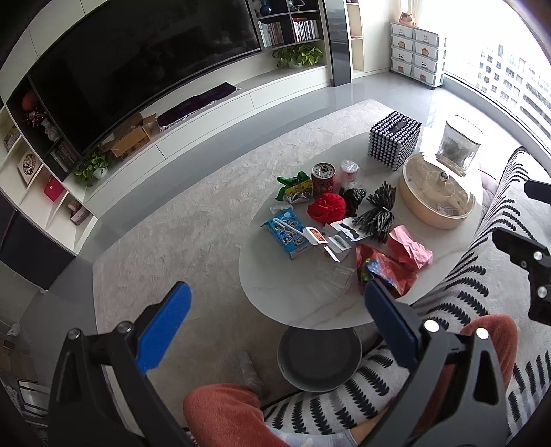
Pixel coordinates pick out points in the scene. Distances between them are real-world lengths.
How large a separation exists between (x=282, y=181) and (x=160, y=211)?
1.07 metres

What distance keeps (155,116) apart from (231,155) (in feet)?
2.75

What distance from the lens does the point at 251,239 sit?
0.54 m

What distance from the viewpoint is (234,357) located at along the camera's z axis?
0.72 m

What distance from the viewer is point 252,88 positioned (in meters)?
1.53

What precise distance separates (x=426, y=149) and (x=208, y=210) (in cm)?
111.6

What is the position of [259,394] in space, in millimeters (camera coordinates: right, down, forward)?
(-60, 598, 555)

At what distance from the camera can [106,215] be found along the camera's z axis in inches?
56.74

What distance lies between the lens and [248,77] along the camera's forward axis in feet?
5.57

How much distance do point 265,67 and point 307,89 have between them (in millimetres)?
478

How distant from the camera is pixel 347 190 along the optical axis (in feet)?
1.68

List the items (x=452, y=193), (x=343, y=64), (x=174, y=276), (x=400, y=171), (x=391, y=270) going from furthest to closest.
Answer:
(x=343, y=64) > (x=174, y=276) > (x=400, y=171) > (x=452, y=193) > (x=391, y=270)

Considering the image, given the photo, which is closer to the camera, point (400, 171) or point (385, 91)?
point (400, 171)

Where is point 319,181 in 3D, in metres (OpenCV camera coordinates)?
(0.102, -0.101, 0.494)

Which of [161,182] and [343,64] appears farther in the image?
[343,64]

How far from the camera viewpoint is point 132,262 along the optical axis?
1086mm

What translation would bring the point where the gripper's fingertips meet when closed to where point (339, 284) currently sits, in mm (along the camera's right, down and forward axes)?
(135, 99, 301)

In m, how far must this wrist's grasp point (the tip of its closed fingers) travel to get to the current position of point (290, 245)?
0.33

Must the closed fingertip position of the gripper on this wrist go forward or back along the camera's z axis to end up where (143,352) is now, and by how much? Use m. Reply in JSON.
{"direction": "back", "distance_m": 0.072}

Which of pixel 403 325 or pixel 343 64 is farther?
pixel 343 64

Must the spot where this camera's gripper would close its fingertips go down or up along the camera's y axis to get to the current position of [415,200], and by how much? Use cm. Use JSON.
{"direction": "up", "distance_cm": 9.1}

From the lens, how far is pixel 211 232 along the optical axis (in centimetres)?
108.0

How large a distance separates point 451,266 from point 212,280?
3.044 feet

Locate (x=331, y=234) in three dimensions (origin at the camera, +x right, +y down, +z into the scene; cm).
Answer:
(13.0, 2.7, 49.4)

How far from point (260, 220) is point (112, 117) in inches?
57.61

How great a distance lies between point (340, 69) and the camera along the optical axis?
165.4 cm

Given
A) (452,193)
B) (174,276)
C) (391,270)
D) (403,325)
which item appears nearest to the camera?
(403,325)
